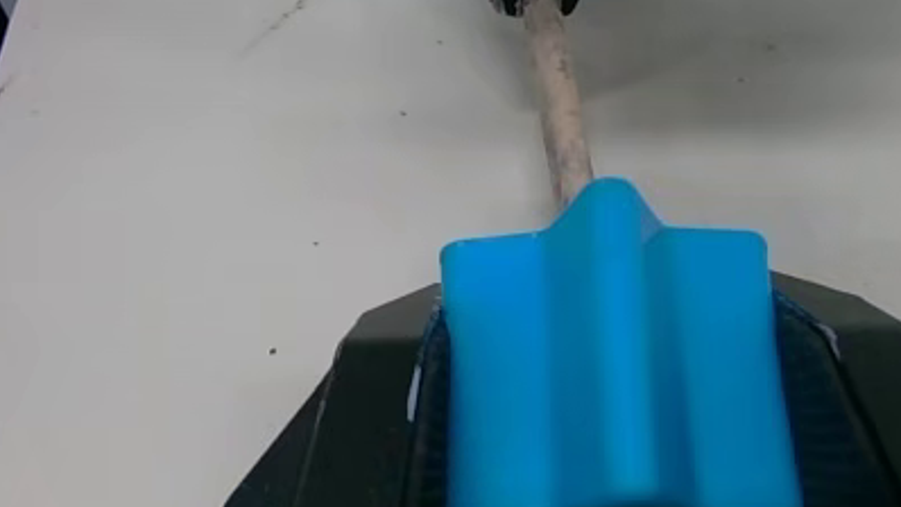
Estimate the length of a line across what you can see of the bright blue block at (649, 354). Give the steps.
Real size ≈ 3.0 cm
Opposite edges: (452, 365), (775, 348)
Size in the image = √((775 - 452)² + (365 - 348)²) = 323 px
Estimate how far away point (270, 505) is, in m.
0.064
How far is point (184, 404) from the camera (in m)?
0.101
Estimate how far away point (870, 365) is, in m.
0.071
